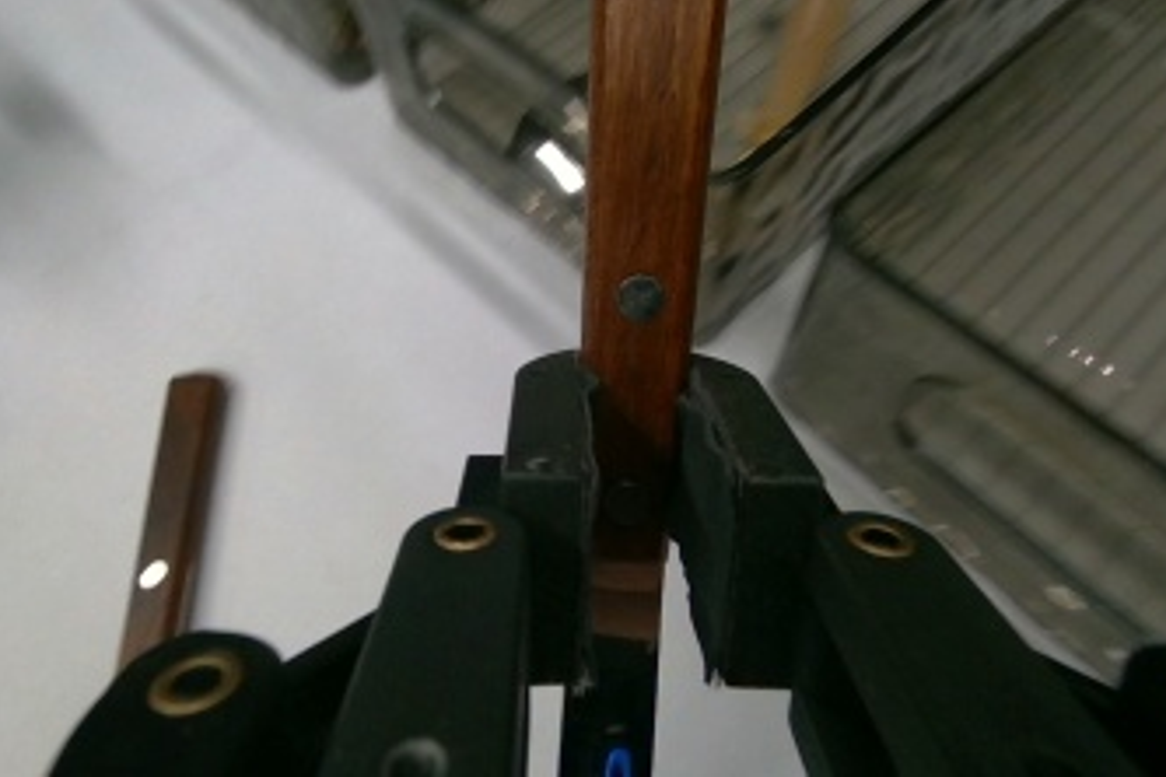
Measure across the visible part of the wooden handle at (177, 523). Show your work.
Real span ≈ 1.6 cm
Edge pixels: (146, 518), (205, 528)
Span in pixels = √((205 - 146)² + (528 - 518)²) = 60 px
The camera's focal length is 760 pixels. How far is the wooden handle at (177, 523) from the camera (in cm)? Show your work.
Depth = focal length · real span / span in pixels = 760 · 1.6 / 60 = 20.3 cm
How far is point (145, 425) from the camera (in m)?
0.234
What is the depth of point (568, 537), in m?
0.070
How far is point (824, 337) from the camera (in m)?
0.173
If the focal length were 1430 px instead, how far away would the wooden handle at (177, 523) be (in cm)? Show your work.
Depth = focal length · real span / span in pixels = 1430 · 1.6 / 60 = 38.1 cm
